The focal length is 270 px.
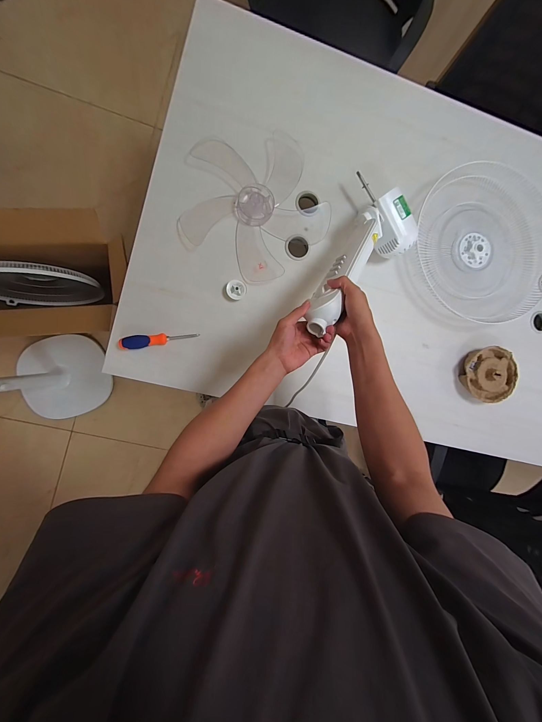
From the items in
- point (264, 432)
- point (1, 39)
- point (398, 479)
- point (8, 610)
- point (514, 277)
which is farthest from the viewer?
point (1, 39)

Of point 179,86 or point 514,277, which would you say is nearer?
point 179,86

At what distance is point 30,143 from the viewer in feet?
4.383

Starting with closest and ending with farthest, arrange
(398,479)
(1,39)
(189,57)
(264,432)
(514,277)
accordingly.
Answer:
1. (398,479)
2. (264,432)
3. (189,57)
4. (514,277)
5. (1,39)

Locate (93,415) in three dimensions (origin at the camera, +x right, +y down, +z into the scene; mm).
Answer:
(-855, 262, 1285)

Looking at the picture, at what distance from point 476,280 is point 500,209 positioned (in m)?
0.189

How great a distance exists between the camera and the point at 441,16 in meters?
1.070

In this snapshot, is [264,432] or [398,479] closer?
[398,479]

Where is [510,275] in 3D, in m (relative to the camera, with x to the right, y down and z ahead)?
(0.717, -0.256, 0.806)

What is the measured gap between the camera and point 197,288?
2.232ft

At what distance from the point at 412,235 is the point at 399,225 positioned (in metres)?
0.061

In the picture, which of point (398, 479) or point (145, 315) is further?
point (145, 315)

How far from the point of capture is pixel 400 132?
0.728 m

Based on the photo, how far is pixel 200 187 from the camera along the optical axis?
0.674m

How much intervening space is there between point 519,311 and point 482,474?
72.9 centimetres

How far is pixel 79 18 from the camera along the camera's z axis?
1.286 m

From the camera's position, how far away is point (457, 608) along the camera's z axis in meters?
0.215

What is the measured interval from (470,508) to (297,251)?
48.80 inches

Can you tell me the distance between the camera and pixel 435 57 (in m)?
1.163

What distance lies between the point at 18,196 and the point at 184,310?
1455mm

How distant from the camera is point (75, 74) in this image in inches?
52.63

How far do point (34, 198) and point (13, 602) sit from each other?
1864 mm

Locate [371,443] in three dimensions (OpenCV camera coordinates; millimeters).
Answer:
(160, 131, 426)
